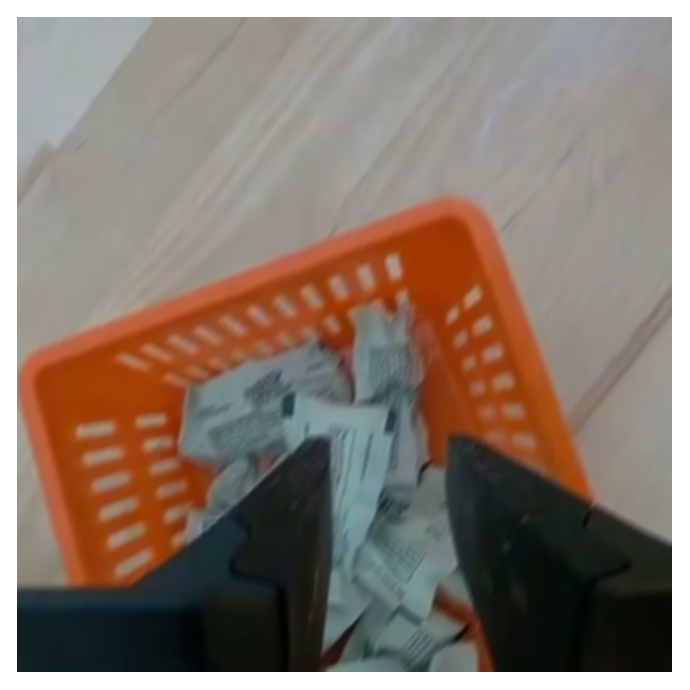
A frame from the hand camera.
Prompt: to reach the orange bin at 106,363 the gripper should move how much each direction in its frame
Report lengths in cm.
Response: left: 6.5 centimetres, then up: 0.3 centimetres, then forward: 3.9 centimetres

